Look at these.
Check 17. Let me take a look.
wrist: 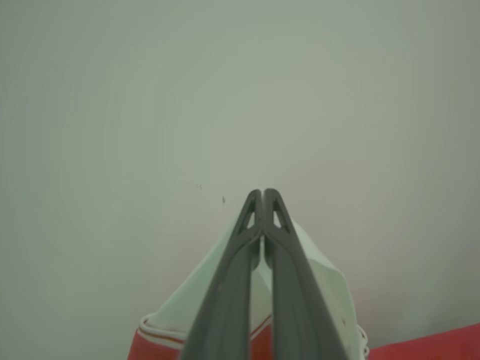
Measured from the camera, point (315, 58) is 11.9 in away.
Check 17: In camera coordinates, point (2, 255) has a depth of 10.1 in.
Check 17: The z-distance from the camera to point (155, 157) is 11.0 in.
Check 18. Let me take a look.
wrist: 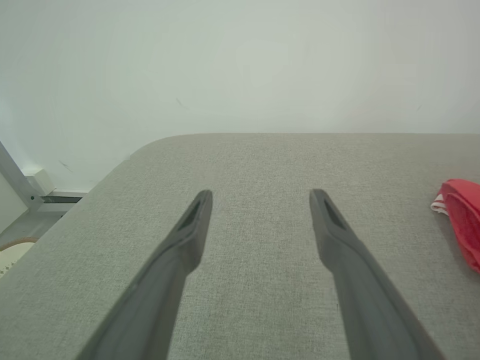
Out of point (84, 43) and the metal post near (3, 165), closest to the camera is point (84, 43).
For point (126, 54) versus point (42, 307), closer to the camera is point (42, 307).
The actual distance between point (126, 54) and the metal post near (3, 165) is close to 20.3 in.
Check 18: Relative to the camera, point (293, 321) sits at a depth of 7.1 in.
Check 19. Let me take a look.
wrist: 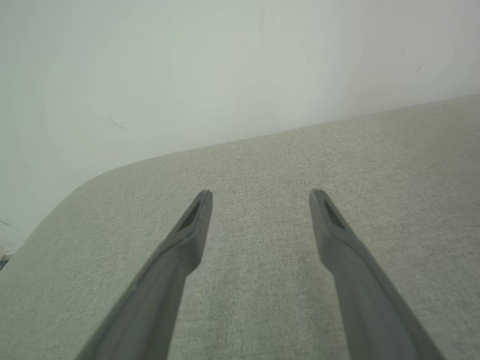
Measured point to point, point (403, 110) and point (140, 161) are 14.2 in apart.
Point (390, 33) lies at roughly 15.3 in from the camera.
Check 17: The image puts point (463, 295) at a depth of 19.1 in.
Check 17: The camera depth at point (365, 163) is 14.0 in.
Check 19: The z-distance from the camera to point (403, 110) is 10.9 in.
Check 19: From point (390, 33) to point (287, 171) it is 13.8 in.
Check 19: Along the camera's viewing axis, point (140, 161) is 14.8 in out.
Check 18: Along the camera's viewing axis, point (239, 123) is 25.6 in out.
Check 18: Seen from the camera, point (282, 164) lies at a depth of 13.9 in.
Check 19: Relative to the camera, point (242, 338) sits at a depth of 5.1 in.
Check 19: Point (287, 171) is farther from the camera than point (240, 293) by 3.4 in.
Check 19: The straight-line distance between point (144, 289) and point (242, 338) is 3.6 in.
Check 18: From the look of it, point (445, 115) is 21.2 in from the camera.
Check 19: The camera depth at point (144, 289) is 2.5 in.
